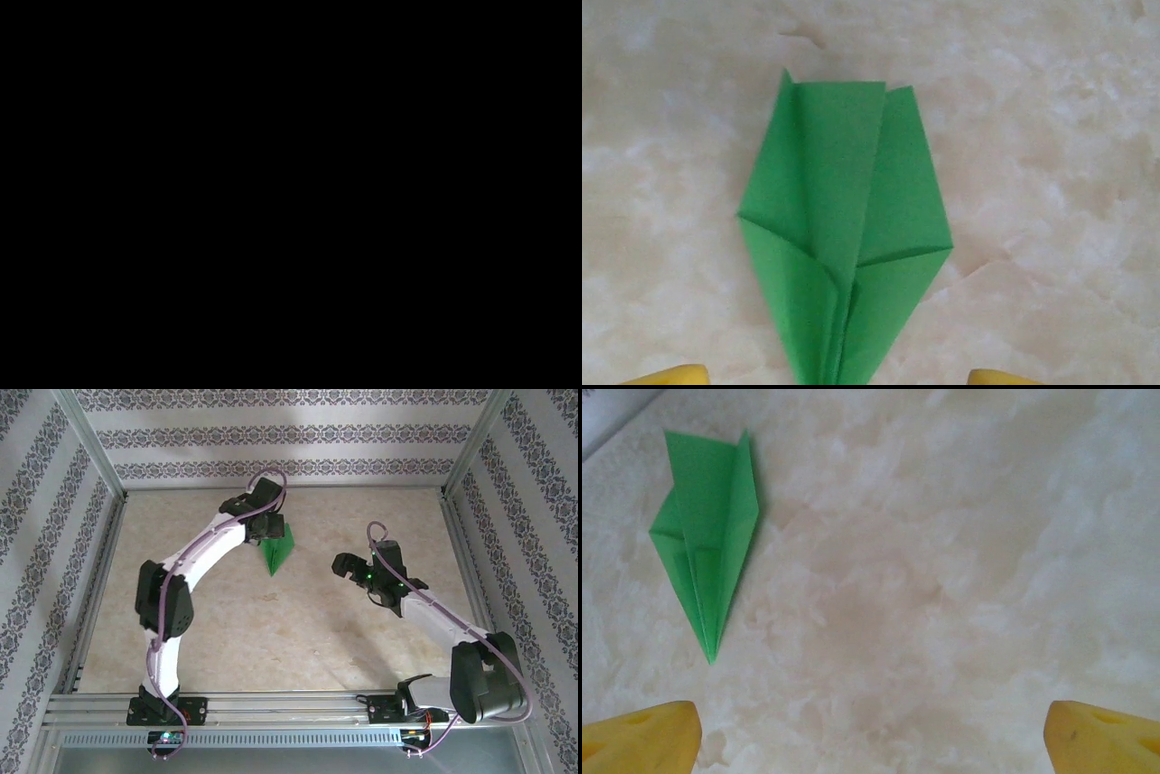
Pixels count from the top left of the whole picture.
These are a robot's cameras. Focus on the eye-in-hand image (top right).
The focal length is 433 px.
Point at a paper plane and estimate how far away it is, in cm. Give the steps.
Position in the image: (842, 239)
Edges: (755, 273), (948, 222)
Size in the image = √((948 - 755)² + (273 - 222)²) = 200 px
Physical size ≈ 11.1 cm
Distance from the camera = focal length × physical size / size in the image = 433 × 11.1 / 200 = 24.0 cm
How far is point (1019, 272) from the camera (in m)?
0.259
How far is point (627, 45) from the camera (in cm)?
25.2
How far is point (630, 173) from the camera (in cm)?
24.3
